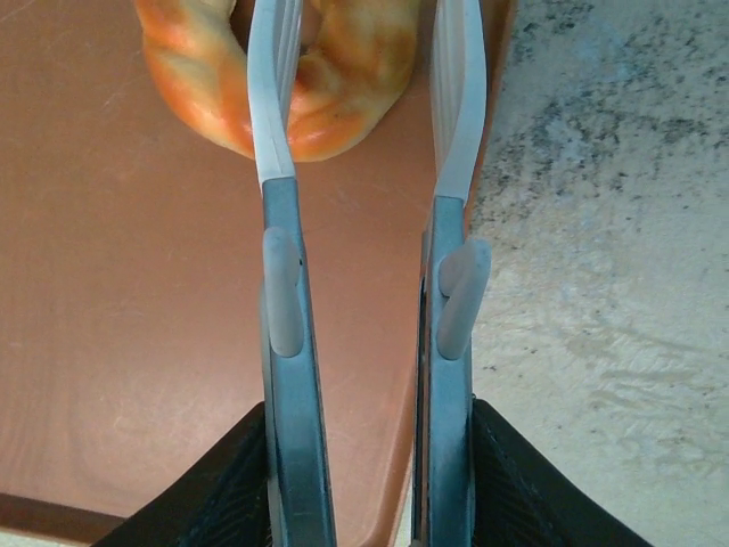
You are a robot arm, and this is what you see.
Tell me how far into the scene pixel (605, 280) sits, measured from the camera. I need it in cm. approximately 19.5 cm
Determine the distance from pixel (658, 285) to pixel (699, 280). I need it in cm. approximately 1.8 cm
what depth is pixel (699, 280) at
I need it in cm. approximately 19.4 cm
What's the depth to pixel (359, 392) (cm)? approximately 20.2 cm
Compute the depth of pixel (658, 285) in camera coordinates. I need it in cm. approximately 19.5 cm
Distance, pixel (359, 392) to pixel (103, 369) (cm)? approximately 11.9 cm
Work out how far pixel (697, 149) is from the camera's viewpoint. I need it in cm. approximately 18.6 cm
